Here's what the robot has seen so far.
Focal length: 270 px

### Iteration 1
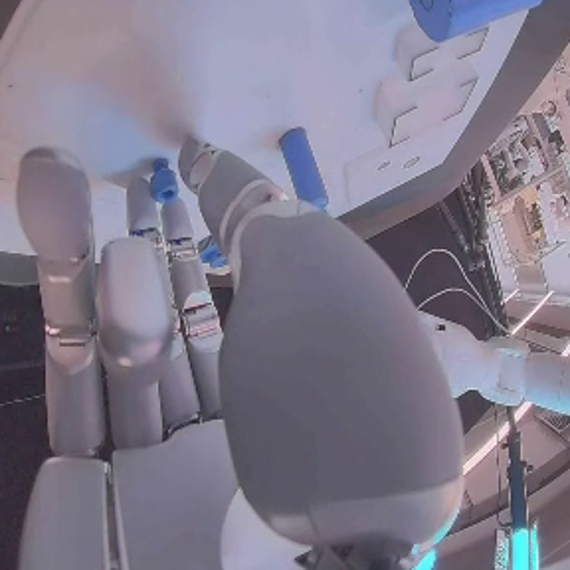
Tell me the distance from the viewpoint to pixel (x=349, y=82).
~13.3 cm
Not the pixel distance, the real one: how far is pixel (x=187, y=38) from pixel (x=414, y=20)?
~11.2 cm
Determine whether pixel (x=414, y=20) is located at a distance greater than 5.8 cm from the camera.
yes

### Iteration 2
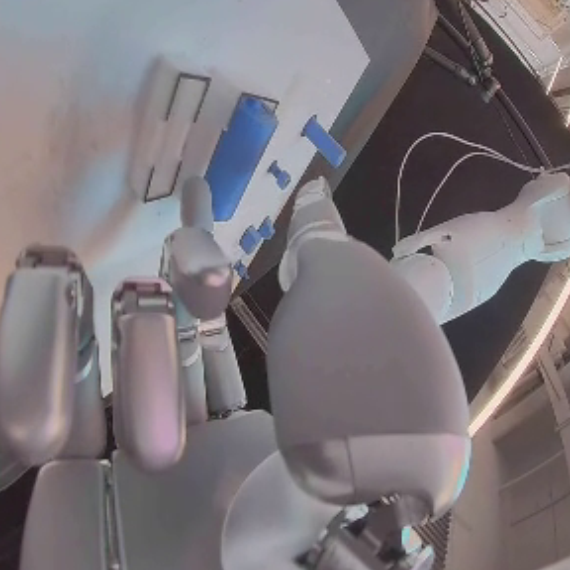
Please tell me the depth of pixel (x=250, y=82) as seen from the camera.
~13.6 cm
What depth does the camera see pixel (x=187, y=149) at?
~11.5 cm
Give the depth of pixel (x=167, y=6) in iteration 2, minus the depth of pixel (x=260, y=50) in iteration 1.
-2.5 cm
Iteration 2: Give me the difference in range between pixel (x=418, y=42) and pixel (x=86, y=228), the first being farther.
~32.6 cm
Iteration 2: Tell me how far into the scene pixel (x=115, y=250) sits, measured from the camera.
~13.4 cm
